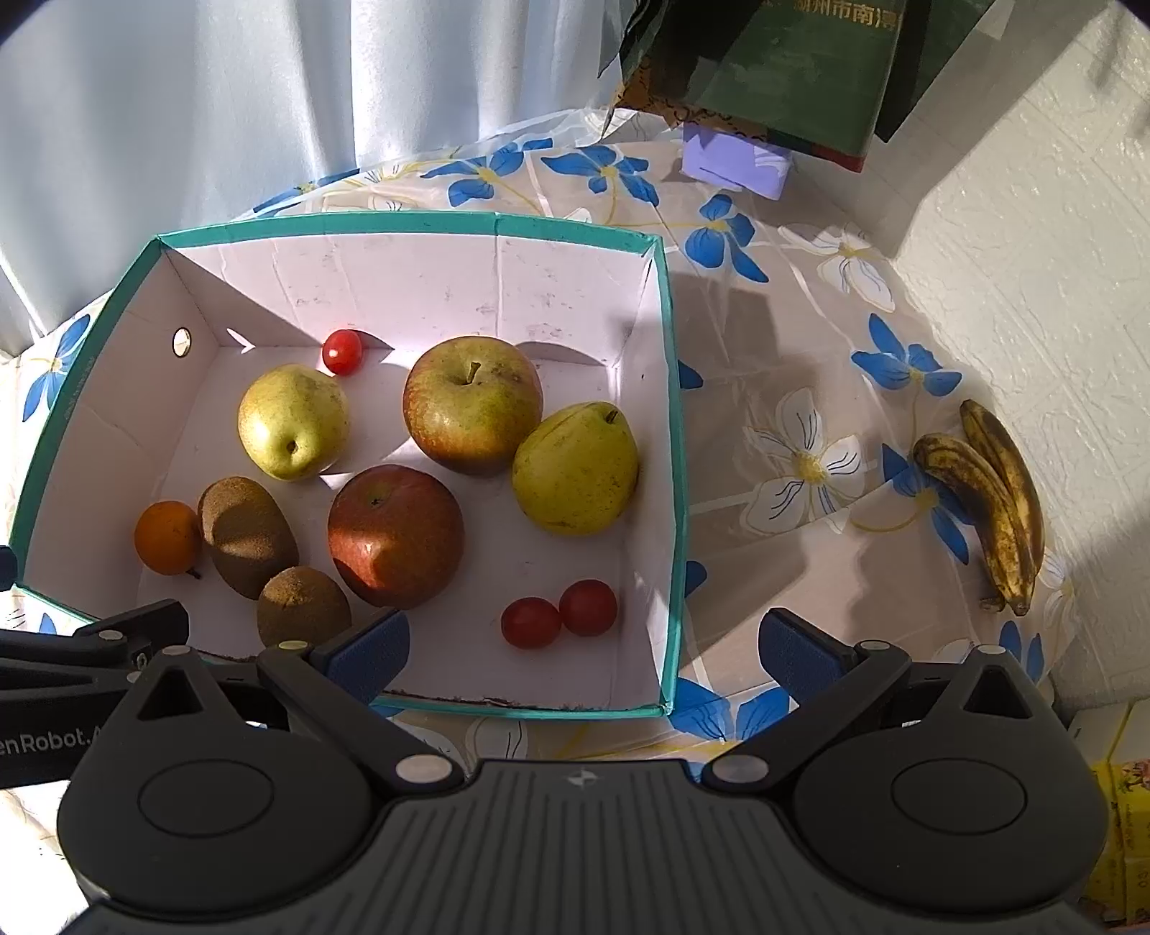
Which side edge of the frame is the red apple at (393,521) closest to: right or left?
left

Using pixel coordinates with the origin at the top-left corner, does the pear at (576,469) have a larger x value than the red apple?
yes

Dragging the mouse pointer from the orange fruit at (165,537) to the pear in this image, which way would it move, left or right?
right

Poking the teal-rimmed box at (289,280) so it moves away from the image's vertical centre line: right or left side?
right

